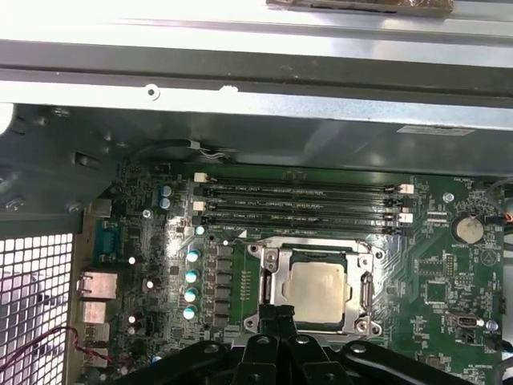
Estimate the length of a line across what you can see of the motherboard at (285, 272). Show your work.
Real span ≈ 29.7 cm
Edges: (94, 268), (501, 277)
Span in pixels = sqrt((501 - 94)^2 + (277 - 268)^2) = 407 px
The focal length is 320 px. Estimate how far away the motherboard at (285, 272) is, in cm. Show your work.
Distance from the camera = focal length * real span / span in pixels = 320 * 29.7 / 407 = 23.4 cm
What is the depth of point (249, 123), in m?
0.148
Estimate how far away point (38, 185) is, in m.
0.136
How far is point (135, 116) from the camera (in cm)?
14.6
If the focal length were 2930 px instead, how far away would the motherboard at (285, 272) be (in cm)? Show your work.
Distance from the camera = focal length * real span / span in pixels = 2930 * 29.7 / 407 = 213.8 cm
